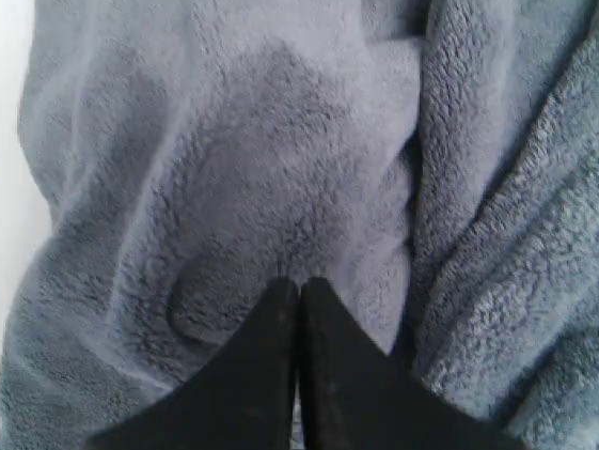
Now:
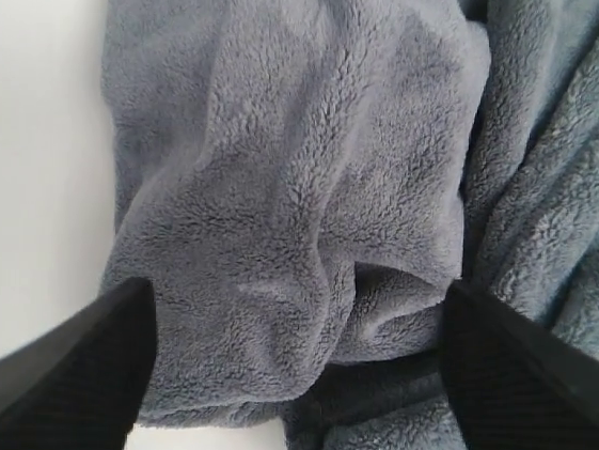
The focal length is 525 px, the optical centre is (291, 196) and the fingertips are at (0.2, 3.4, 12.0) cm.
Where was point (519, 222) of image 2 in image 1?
[460, 297]
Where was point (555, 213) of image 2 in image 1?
[503, 289]
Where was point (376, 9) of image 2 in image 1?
[228, 46]
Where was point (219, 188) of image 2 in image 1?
[68, 263]
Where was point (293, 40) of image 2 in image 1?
[146, 86]
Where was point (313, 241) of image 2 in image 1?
[156, 333]
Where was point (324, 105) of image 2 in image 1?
[160, 169]
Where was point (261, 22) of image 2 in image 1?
[112, 67]
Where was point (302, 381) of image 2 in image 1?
out of view
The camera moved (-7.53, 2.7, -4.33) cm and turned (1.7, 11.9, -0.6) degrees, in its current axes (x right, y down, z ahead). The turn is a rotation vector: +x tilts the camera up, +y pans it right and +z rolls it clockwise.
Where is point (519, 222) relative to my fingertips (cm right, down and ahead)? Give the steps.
In image 1: (460, 297)
Lens distortion: small
Without the rotation = (460, 297) rotated by (-1.7, -11.9, 0.6) degrees = (345, 310)
Parallax in x = 345 - 519 = -174 px
Pixels from centre = 345 - 291 = 54 px
Depth = (focal length * move right - pixels from centre * move ahead) / parallax = (525 * (-7.53) - 54 * (-4.33)) / (-174) = (-3953.25 - (-233.82)) / (-174) = -3719.43 / (-174) = 21.4 cm
Right of the camera = (x - centre x) * depth / focal length = (519 - 291) * 21.4 / 525 = 9.3 cm
Down from the camera = (y - centre y) * depth / focal length = (222 - 196) * 21.4 / 525 = 1.1 cm
Offset = (right, down, depth) - fingertips = (9.3, 1.1, 21.4) - (0.2, 3.4, 12.0) = (9.1, -2.3, 9.4) cm
Is that point where the fingertips would close? no
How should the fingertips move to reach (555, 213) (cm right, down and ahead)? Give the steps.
In image 1: (503, 289)
Lens distortion: small
Without the rotation = (503, 289) rotated by (-1.7, -11.9, 0.6) degrees = (384, 301)
Parallax in x = 384 - 555 = -171 px
Pixels from centre = 384 - 291 = 93 px
Depth = (focal length * move right - pixels from centre * move ahead) / parallax = (525 * (-7.53) - 93 * (-4.33)) / (-171) = (-3953.25 - (-402.69)) / (-171) = -3550.56 / (-171) = 20.8 cm
Right of the camera = (x - centre x) * depth / focal length = (555 - 291) * 20.8 / 525 = 10.5 cm
Down from the camera = (y - centre y) * depth / focal length = (213 - 196) * 20.8 / 525 = 0.7 cm
Offset = (right, down, depth) - fingertips = (10.5, 0.7, 20.8) - (0.2, 3.4, 12.0) = (10.3, -2.7, 8.8) cm
Is that point where the fingertips would close? no
